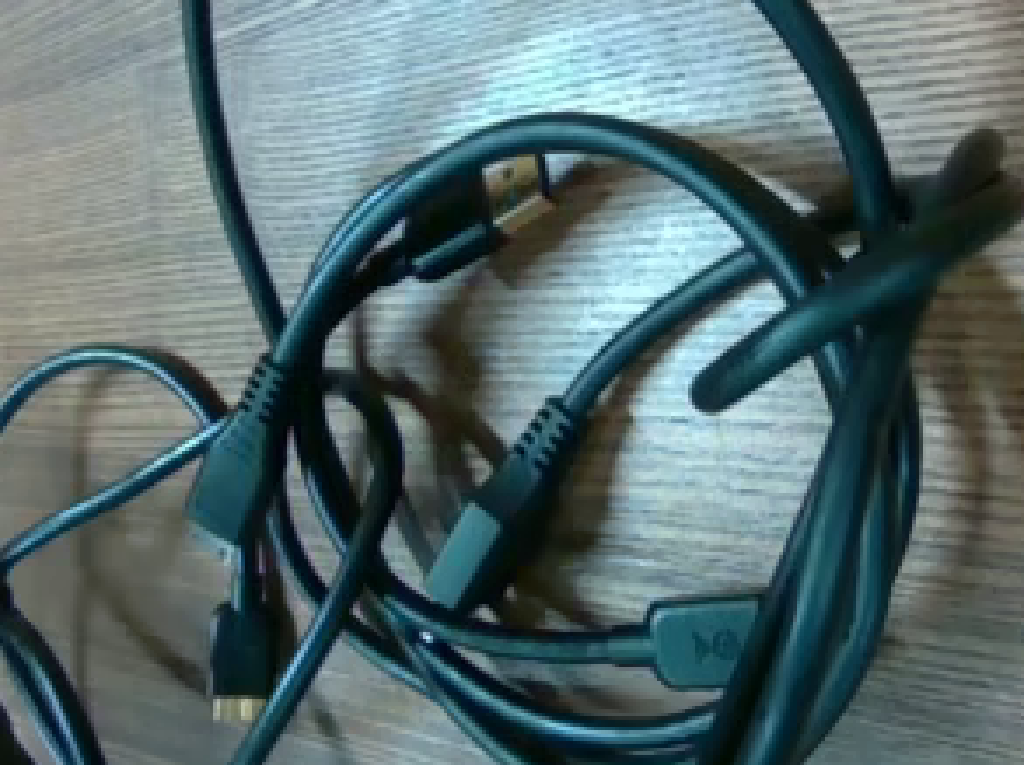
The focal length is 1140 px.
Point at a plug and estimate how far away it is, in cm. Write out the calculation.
Pixel: (491, 546)
Edge pixels: (443, 601), (583, 423)
Apparent size = √((583 − 443)² + (601 − 423)²) = 226 px
True size ≈ 4.4 cm
Distance = focal length × true size / apparent size = 1140 × 4.4 / 226 = 22.2 cm
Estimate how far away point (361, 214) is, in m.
0.199
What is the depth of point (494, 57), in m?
0.223
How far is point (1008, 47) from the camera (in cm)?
16.6
